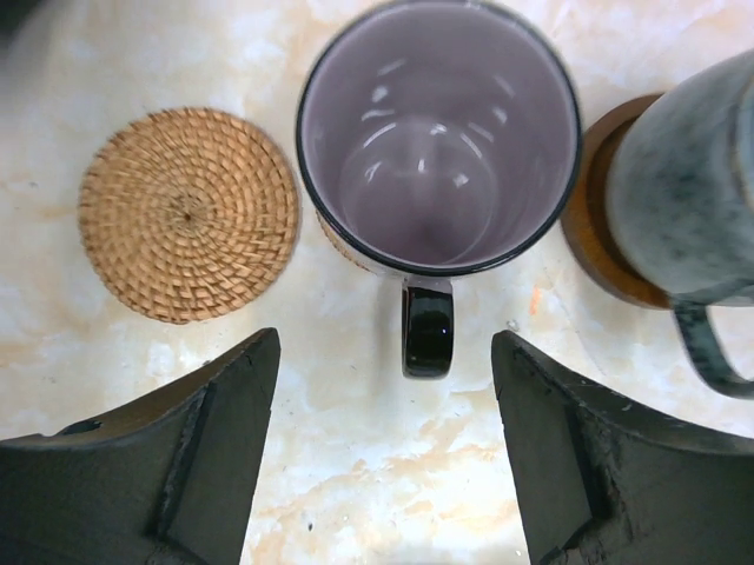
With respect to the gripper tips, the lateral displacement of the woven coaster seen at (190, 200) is 97 millimeters left.
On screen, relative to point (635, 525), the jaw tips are higher.
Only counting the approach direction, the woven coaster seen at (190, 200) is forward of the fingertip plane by 93 millimeters.
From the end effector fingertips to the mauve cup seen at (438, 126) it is 110 millimeters.
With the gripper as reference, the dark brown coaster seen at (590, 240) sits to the right.
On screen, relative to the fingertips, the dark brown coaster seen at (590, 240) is higher.
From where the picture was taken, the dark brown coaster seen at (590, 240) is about 223 millimeters away.
